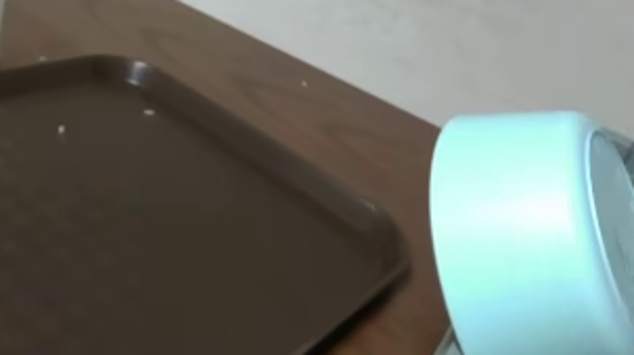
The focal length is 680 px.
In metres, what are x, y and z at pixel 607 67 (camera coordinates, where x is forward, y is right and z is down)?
(0.567, 0.239, -0.091)

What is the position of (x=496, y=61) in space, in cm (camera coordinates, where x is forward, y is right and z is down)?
(60.6, 15.9, -10.3)

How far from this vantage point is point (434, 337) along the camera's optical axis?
39.4 centimetres

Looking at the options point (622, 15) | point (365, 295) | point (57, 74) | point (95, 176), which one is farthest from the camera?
point (622, 15)

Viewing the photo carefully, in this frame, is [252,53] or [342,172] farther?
[252,53]

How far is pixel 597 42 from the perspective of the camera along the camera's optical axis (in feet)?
1.85

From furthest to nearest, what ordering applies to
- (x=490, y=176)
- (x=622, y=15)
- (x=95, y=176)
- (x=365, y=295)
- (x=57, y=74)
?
1. (x=622, y=15)
2. (x=57, y=74)
3. (x=95, y=176)
4. (x=365, y=295)
5. (x=490, y=176)

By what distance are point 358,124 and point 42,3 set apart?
1.052 feet

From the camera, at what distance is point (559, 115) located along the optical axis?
0.25 metres

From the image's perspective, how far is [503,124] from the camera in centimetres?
25.3

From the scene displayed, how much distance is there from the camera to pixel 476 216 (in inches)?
8.90

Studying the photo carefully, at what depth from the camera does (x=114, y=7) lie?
0.67 meters

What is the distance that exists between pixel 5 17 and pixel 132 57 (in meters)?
0.14

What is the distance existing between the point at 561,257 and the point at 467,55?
0.42 metres

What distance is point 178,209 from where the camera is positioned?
0.42m

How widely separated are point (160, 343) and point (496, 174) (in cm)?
18.3

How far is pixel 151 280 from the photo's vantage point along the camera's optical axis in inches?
14.10

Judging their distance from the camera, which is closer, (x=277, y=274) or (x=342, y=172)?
(x=277, y=274)

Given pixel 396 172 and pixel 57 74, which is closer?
pixel 57 74

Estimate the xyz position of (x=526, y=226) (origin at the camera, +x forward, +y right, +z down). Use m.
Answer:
(0.222, 0.067, 0.016)

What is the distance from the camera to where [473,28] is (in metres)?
0.60

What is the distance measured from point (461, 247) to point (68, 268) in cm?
21.5

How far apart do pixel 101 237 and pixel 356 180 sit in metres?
0.21
